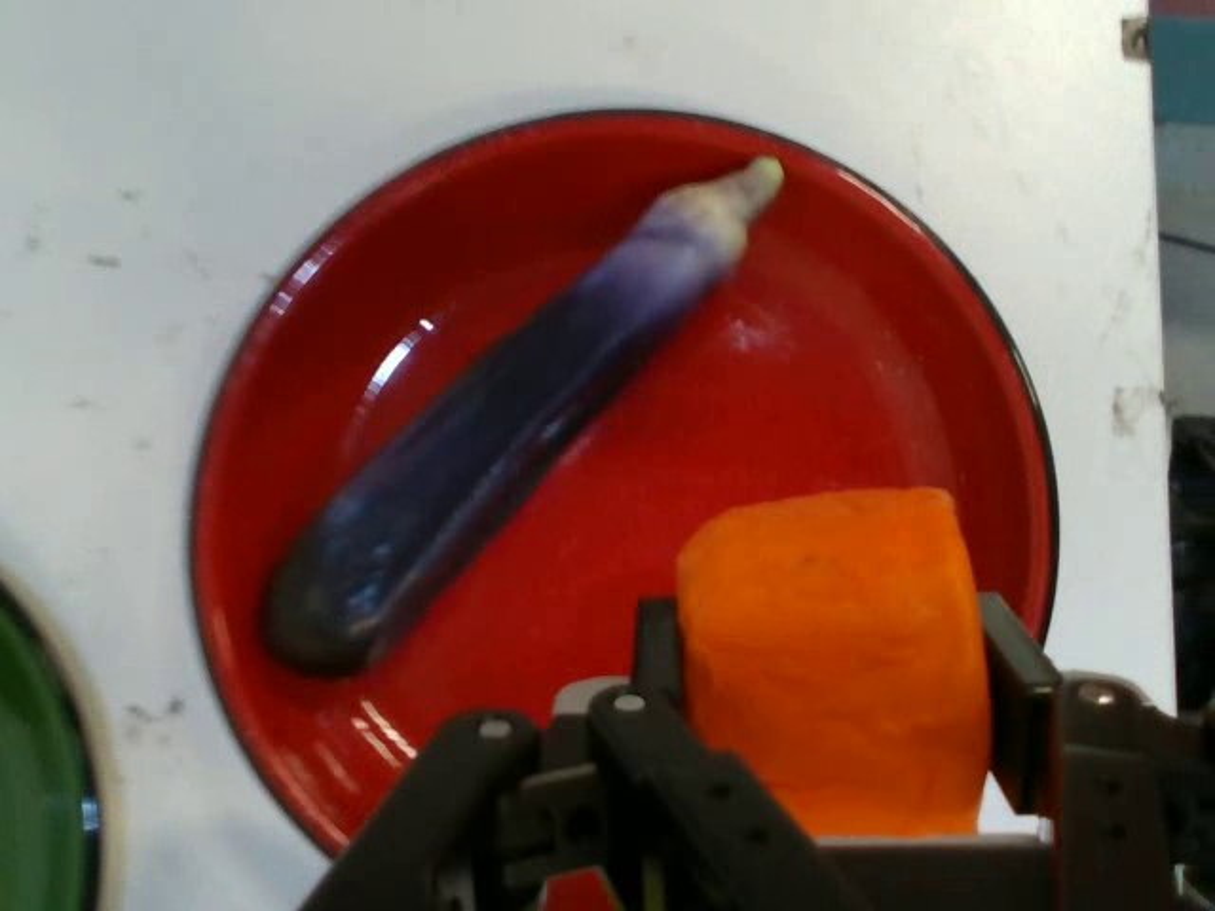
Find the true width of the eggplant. 3.5 cm
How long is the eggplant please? 18.2 cm
